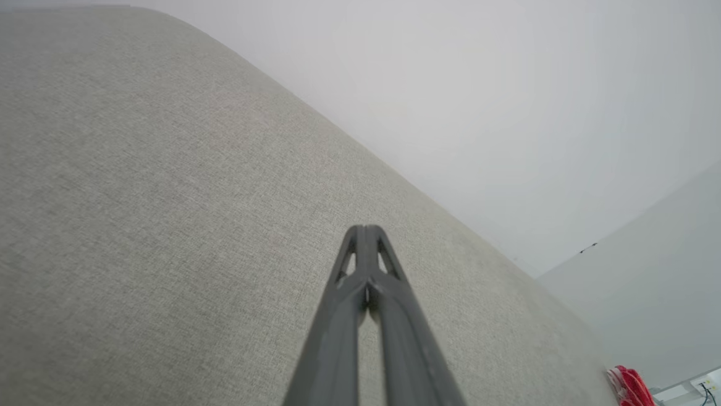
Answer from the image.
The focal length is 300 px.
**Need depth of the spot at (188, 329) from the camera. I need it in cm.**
~17.5 centimeters

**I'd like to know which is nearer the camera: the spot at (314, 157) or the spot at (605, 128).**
the spot at (314, 157)

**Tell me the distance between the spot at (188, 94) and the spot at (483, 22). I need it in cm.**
~50.6 centimeters

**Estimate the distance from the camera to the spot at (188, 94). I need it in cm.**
~30.3 centimeters

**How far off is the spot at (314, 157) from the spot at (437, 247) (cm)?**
~18.6 centimeters

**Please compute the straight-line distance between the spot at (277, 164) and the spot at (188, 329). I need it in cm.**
~17.2 centimeters

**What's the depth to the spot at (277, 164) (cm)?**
~30.6 centimeters

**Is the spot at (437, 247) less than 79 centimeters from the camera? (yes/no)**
yes

